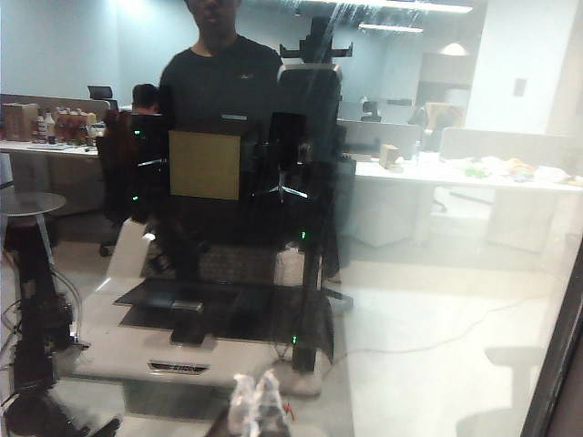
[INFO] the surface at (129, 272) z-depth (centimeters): 136.9
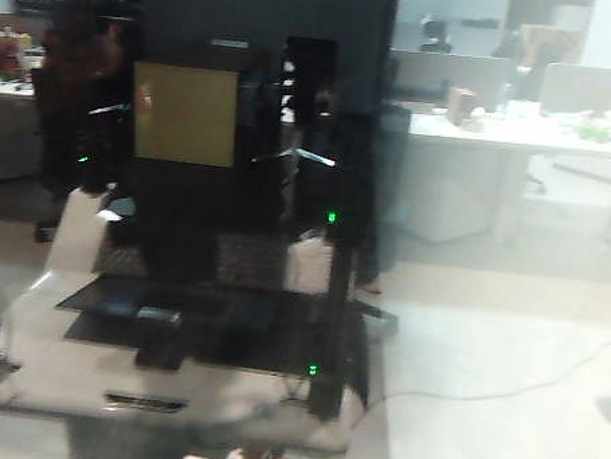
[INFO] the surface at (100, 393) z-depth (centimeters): 102.8
